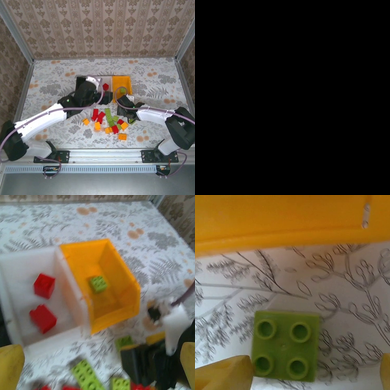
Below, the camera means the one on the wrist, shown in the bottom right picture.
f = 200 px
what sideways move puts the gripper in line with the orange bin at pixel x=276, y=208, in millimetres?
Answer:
16 mm to the left or so.
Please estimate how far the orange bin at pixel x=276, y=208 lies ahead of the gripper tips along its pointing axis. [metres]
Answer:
Estimated 0.015 m.
